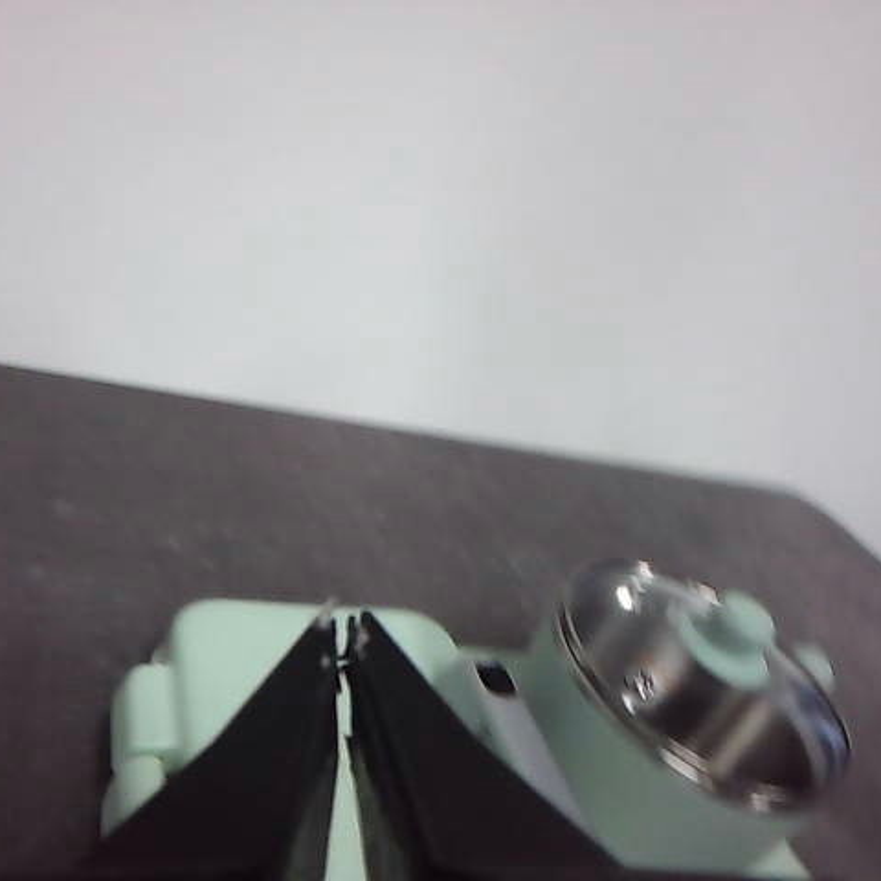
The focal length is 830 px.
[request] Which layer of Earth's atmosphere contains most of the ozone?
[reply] The stratosphere
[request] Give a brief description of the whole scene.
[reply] A black two-fingered gripper points toward pale green items resting on a dark surface. To the right is a rounded container with a shiny metal lid and a pale green knob, and a plain, pale background fills the upper part of the slightly blurry view.
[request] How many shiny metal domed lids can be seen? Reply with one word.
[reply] One
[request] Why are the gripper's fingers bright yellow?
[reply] The gripper's fingers are not yellow; they are black.
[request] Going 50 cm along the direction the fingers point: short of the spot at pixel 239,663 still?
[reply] no
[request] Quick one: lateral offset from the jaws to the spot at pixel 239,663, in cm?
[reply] 5.2 cm left
